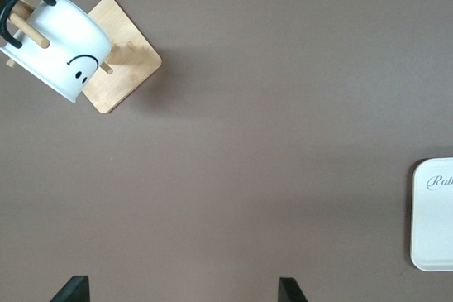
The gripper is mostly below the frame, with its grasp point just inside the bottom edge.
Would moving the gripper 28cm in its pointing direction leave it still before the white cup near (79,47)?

nope

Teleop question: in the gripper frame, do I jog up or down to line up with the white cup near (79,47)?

It's up.

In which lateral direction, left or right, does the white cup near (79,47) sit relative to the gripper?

Hmm, left.

